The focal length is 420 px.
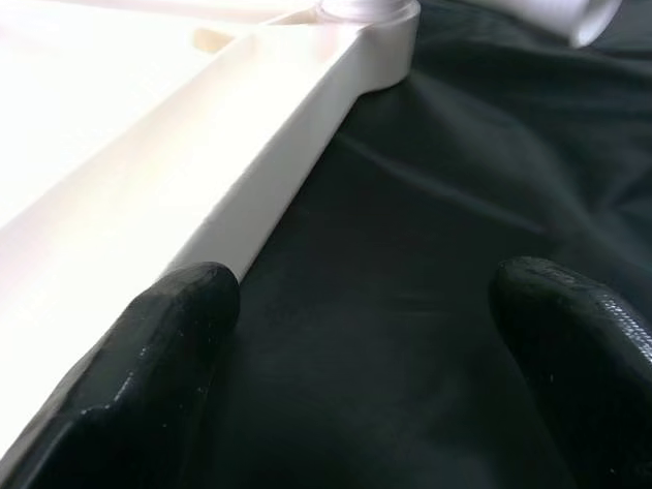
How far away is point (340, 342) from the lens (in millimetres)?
115

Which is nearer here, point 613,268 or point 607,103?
point 613,268

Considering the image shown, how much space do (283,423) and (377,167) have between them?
0.10 m

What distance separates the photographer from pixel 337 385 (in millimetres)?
108

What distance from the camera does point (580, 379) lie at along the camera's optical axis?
0.225 ft

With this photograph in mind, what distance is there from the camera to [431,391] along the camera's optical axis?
104 mm

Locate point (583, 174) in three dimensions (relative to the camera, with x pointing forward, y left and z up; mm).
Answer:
(159, -98, 27)

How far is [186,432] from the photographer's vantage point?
0.233 ft

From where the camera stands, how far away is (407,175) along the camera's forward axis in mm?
166

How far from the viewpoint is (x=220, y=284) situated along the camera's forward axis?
8.8 centimetres

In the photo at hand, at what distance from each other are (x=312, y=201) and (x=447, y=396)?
0.08 m

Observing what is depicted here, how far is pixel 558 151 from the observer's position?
0.17 meters

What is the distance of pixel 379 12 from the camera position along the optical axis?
184mm

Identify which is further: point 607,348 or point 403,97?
point 403,97

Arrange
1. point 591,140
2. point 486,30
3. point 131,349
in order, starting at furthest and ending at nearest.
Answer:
1. point 486,30
2. point 591,140
3. point 131,349

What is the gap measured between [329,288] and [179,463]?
0.07 meters

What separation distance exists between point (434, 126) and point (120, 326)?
16.0cm

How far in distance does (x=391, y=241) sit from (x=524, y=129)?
91mm

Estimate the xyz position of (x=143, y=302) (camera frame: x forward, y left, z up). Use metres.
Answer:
(0.072, 0.031, -0.010)

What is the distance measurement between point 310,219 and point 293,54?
8.0cm

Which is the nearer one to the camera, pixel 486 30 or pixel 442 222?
pixel 442 222

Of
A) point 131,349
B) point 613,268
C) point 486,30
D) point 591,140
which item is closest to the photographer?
point 131,349

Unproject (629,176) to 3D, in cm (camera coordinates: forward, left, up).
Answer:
(15.6, -11.4, 2.6)
